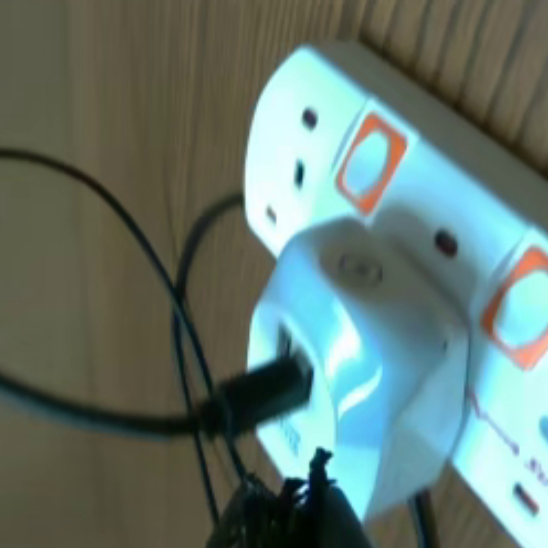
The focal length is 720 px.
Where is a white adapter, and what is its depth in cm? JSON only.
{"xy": [352, 312], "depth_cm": 14.1}
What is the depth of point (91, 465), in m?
0.721
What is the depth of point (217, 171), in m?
0.303
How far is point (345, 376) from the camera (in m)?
0.142
